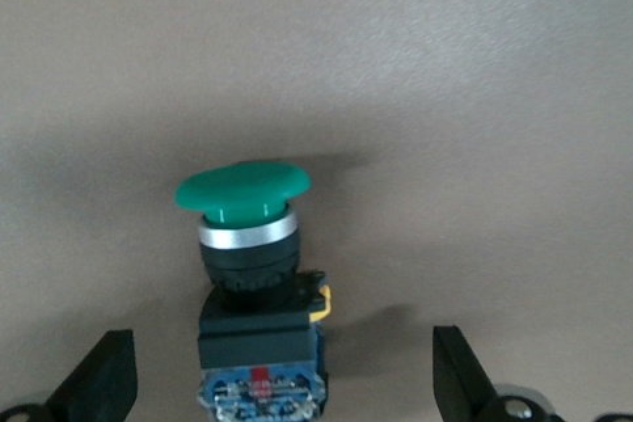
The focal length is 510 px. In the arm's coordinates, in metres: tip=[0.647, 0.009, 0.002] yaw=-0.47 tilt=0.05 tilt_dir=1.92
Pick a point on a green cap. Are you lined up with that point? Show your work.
Green cap: pixel (249, 193)
Where the gripper would land: (284, 337)
Offset right in the picture ≈ -0.008 m
Offset up in the picture ≈ 0.050 m
Picture right, in the arm's axes = (cos(yaw), sin(yaw)) = (cos(-0.47), sin(-0.47)) = (0.892, -0.453)
Picture up, in the arm's axes = (-sin(yaw), cos(yaw)) = (0.453, 0.892)
Move = offset right × picture right + offset up × picture up = -0.008 × (0.892, -0.453) + 0.050 × (0.453, 0.892) = (0.016, 0.048) m
New position = tip + move = (0.647, 0.009) + (0.016, 0.048) = (0.663, 0.057) m
Length of the move = √(0.016² + 0.048²) = 0.051 m
Lined up (within 0.02 m)? 0.051 ≥ 0.02, so no
